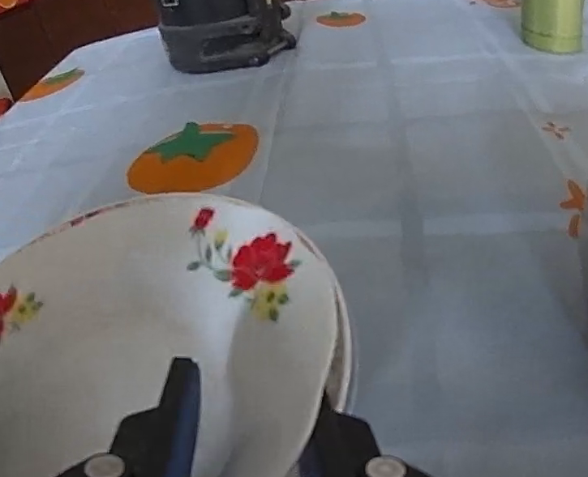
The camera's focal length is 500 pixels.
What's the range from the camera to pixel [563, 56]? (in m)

Around 0.362 m.

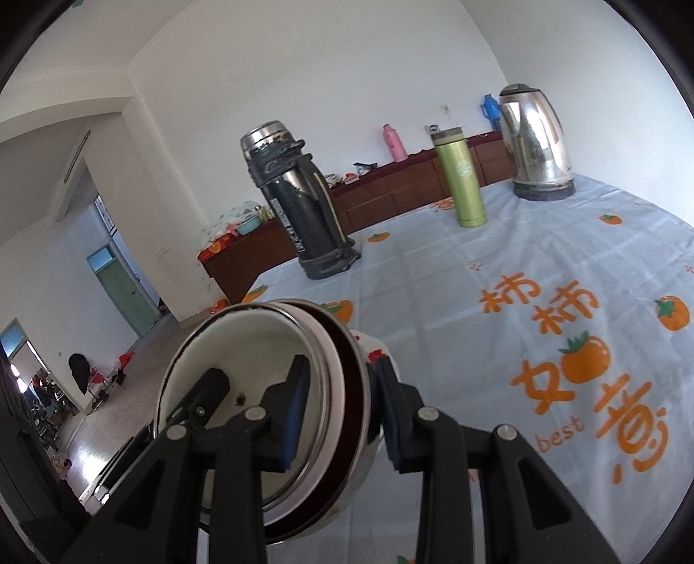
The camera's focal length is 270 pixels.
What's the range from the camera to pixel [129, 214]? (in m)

Around 2.736 m.

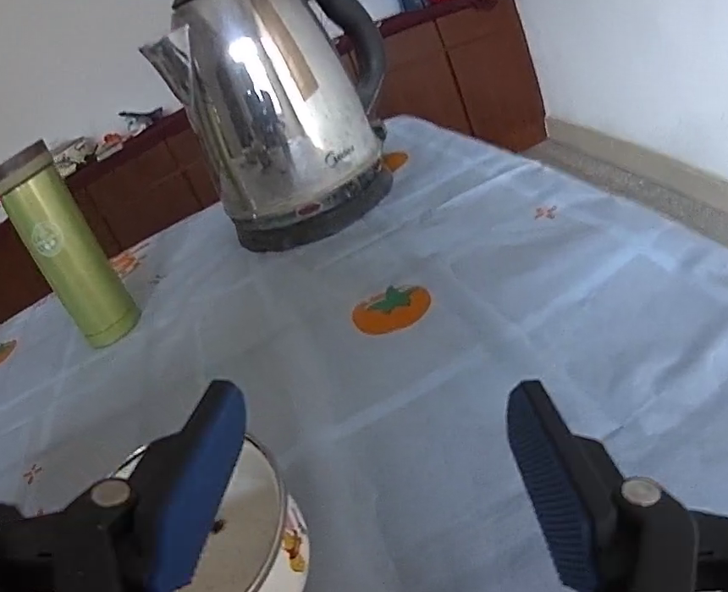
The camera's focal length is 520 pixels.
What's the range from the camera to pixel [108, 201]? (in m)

Around 1.972 m.

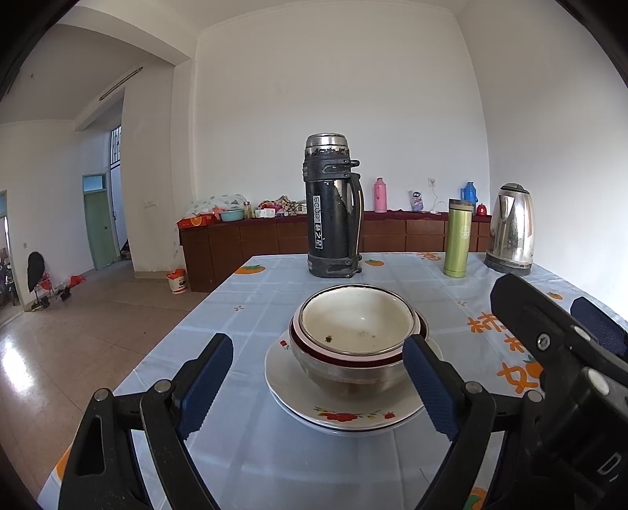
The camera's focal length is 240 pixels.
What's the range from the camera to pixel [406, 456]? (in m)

Around 0.147 m.

